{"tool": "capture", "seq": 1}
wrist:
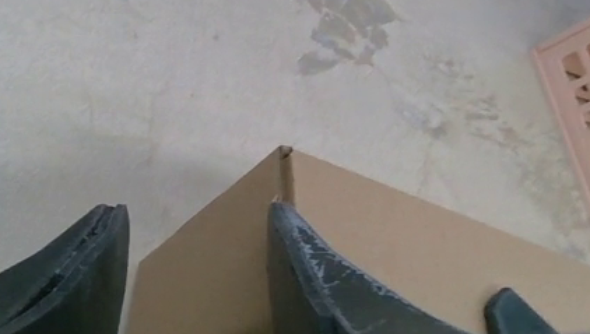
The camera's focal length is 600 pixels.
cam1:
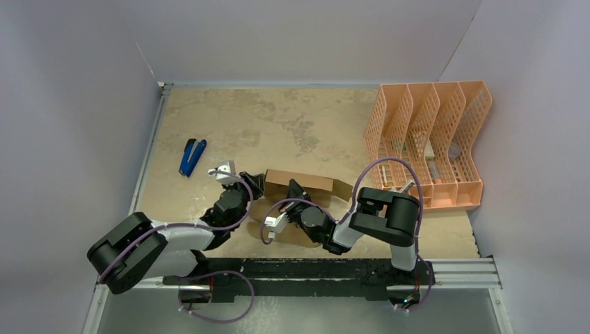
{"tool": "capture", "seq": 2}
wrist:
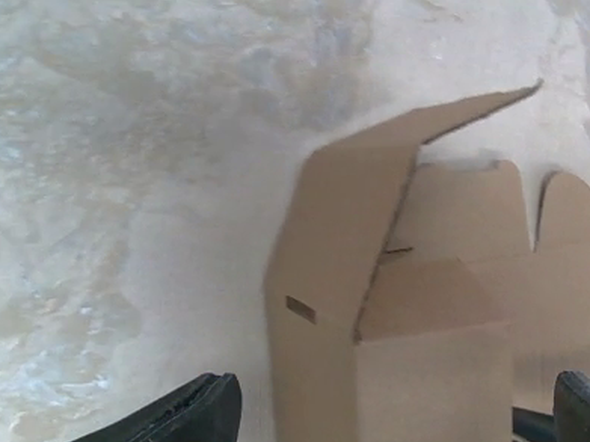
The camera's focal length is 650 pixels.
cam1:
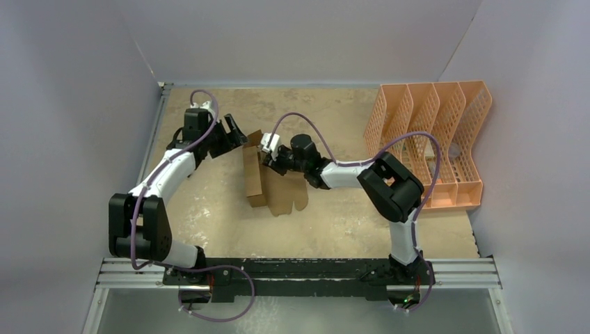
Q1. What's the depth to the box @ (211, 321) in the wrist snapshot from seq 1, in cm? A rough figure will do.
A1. 17

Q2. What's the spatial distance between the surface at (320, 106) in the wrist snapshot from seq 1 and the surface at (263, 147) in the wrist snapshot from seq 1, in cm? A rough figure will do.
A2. 5

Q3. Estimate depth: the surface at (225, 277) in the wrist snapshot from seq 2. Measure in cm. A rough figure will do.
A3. 26

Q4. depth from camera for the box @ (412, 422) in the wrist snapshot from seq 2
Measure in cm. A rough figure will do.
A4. 18

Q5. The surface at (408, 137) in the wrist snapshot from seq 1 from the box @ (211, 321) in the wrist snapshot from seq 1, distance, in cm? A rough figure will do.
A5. 22

